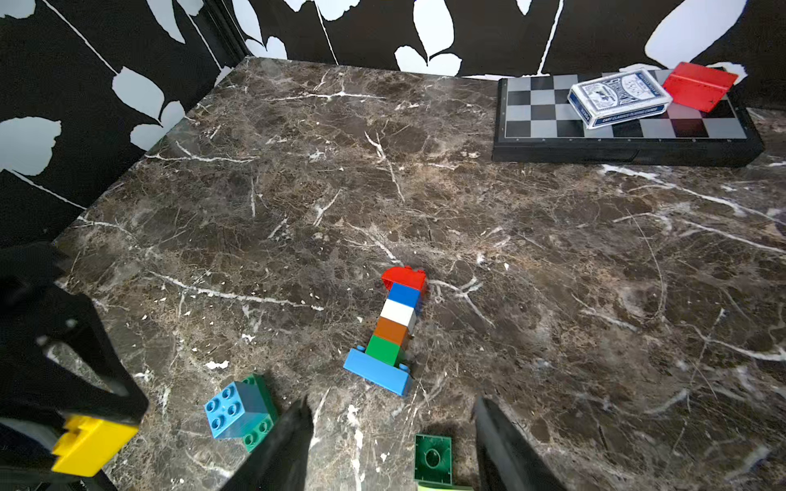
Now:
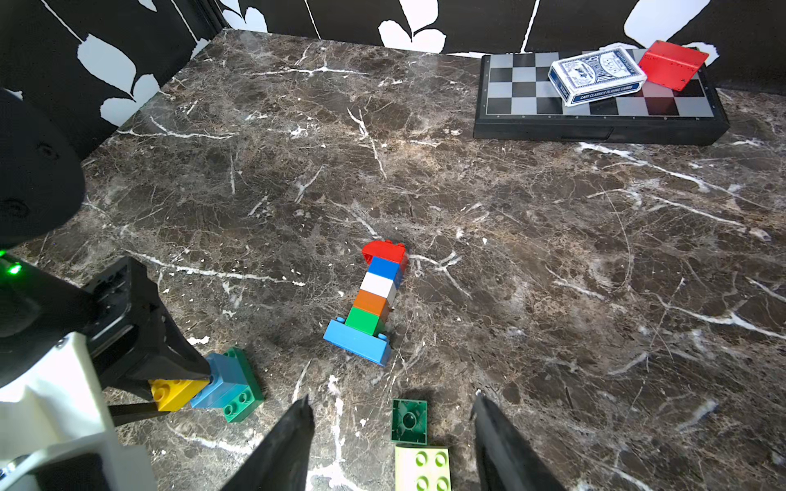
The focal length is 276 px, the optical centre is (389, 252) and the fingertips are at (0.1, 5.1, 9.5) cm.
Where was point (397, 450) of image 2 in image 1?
[419, 489]
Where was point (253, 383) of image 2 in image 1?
[273, 411]
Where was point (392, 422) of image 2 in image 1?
[415, 459]
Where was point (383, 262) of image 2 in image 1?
[403, 289]
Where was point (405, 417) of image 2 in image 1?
[429, 455]
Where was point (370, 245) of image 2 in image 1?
[390, 271]
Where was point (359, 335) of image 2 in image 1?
[379, 365]
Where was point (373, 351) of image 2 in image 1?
[394, 382]
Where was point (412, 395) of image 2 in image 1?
[434, 429]
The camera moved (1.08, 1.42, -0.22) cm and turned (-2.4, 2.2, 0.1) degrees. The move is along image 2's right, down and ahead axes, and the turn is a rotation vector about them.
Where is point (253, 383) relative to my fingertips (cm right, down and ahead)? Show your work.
Match in image 1: (273, 411)
Lens distortion: small, but non-square pixels can throw off triangulation
Estimated depth ≈ 29.0 cm
Right of the camera ≈ -14.3 cm
Down from the camera ≈ 12.9 cm
Offset = (right, down, depth) − fingertips = (-14.3, 12.9, 29.0) − (0.1, 5.1, 9.5) = (-14.4, 7.8, 19.5) cm
Would the fingertips close on that exact spot? no
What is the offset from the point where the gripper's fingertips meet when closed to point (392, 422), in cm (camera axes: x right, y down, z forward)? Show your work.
Match in image 1: (415, 459)
Lens distortion: small, but non-square pixels can throw off triangulation
Estimated depth ≈ 24.8 cm
Right of the camera ≈ 0.3 cm
Down from the camera ≈ 14.3 cm
Offset = (right, down, depth) − fingertips = (0.3, 14.3, 24.8) − (0.1, 5.1, 9.5) = (0.2, 9.2, 15.3) cm
Would the fingertips close on that exact spot? no
